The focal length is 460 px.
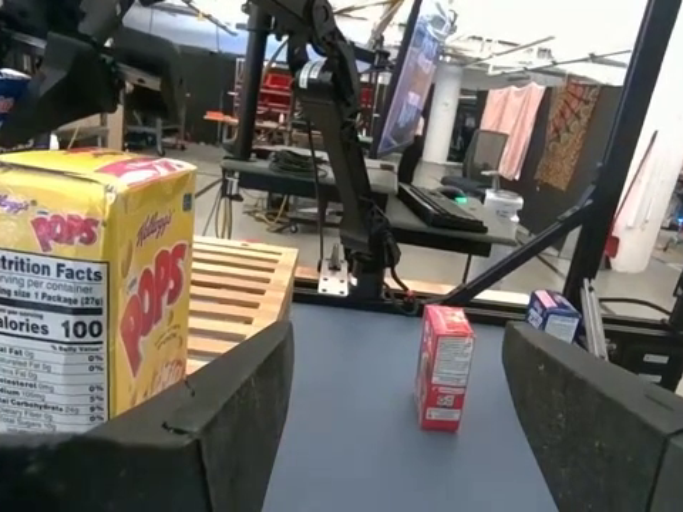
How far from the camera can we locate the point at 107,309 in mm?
134

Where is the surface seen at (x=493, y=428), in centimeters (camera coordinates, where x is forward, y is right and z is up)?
(50.9, 17.1, -19.5)

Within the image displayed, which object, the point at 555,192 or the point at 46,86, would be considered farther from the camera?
the point at 555,192

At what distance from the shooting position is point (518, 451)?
1.568 ft

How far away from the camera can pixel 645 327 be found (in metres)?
0.81

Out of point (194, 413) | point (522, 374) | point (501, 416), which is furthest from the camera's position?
point (501, 416)

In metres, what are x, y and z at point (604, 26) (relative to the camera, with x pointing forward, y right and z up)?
(4.494, 2.629, 2.300)

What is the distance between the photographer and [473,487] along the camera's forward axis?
42.4 cm

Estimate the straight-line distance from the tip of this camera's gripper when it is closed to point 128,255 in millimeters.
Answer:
87

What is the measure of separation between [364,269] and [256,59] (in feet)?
2.28

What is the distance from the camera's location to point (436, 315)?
0.50 meters

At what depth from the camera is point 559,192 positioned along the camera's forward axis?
4376 mm

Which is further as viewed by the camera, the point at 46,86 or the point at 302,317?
the point at 302,317

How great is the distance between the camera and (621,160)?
2.294 ft

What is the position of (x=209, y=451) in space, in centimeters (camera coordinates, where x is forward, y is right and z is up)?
(6.1, -1.7, -2.6)

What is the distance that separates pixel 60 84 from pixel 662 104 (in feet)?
15.01

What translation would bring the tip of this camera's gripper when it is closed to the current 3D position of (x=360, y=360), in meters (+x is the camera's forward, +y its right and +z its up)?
(0.506, 0.012, -0.120)

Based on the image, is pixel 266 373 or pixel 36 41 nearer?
pixel 266 373

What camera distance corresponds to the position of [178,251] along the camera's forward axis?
0.620 ft

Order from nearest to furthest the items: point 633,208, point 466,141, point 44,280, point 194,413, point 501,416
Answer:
1. point 194,413
2. point 44,280
3. point 501,416
4. point 633,208
5. point 466,141

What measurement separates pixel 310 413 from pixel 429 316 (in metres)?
0.17

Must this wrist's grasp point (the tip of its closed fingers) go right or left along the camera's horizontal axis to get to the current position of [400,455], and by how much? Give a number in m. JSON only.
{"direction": "right", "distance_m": 0.045}

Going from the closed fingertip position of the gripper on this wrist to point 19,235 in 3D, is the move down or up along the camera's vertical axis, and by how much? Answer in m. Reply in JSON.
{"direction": "up", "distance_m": 0.026}

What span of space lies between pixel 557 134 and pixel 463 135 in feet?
3.55

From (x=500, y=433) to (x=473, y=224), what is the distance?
28.62 inches

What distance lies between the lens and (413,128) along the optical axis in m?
1.33

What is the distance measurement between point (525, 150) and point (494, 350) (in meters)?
4.84
